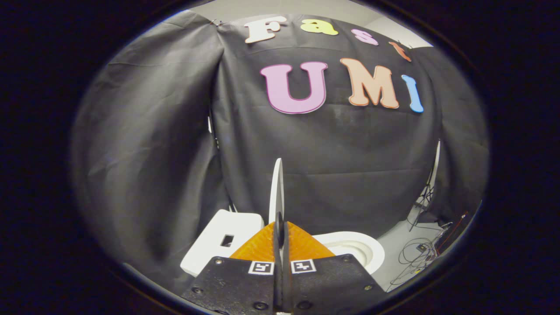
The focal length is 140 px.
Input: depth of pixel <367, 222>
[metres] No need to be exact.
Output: 0.71
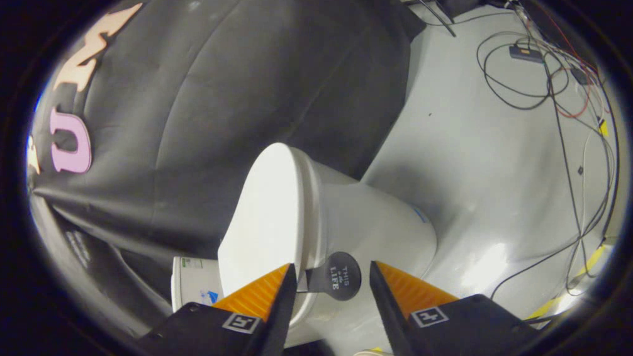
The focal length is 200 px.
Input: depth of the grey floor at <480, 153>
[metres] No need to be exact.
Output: 0.24
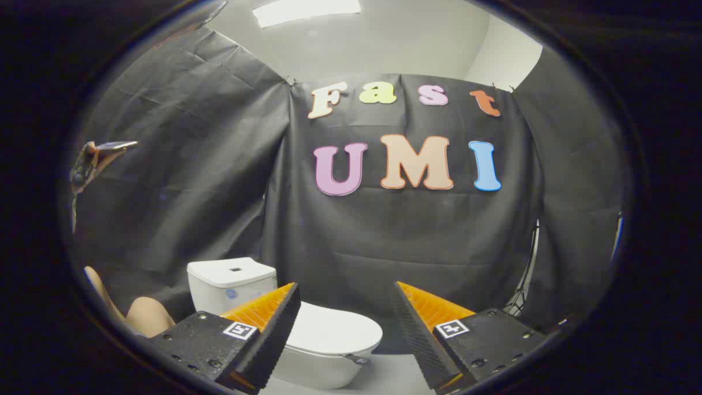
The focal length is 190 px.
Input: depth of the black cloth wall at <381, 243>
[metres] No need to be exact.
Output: 0.71
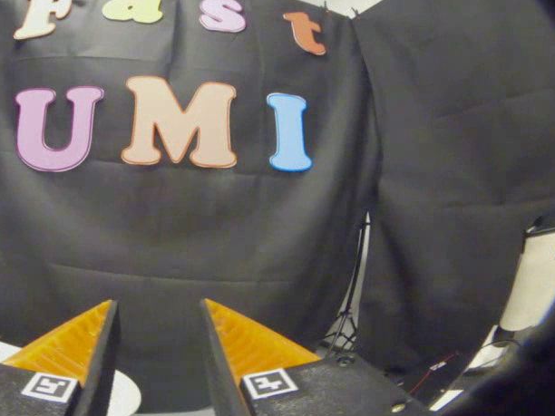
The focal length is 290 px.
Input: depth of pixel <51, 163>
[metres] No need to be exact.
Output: 0.59
